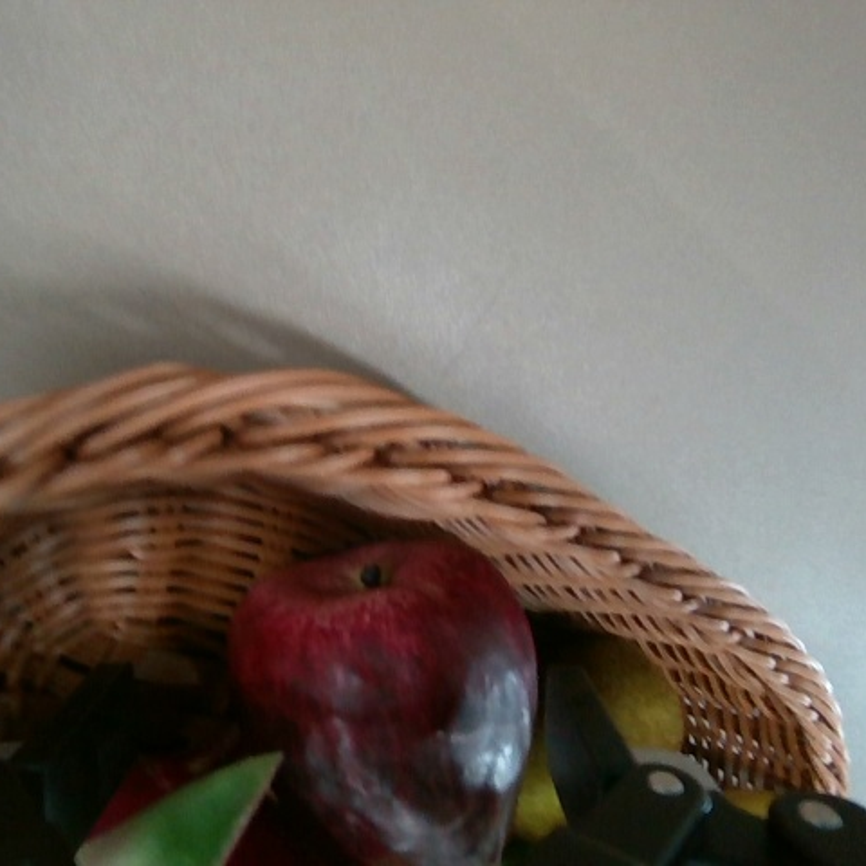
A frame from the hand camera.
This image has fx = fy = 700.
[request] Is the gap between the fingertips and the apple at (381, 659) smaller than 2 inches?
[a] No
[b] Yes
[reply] [b] Yes
